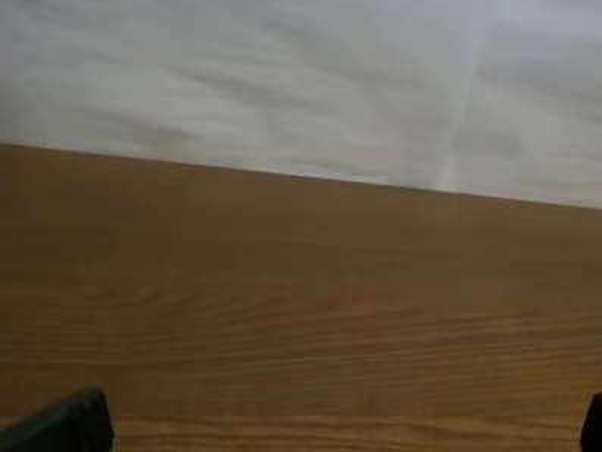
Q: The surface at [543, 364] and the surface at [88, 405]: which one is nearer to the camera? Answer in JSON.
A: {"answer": "surface at [88, 405]"}
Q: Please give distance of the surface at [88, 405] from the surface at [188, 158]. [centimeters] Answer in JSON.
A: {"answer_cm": 55.1}
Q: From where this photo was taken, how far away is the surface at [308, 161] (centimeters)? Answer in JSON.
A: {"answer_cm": 63.4}
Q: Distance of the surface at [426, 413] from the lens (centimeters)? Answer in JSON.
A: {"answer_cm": 32.4}
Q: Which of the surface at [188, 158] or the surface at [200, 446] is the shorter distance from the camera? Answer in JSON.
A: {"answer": "surface at [200, 446]"}
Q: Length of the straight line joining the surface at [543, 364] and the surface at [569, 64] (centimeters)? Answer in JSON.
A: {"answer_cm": 39.9}
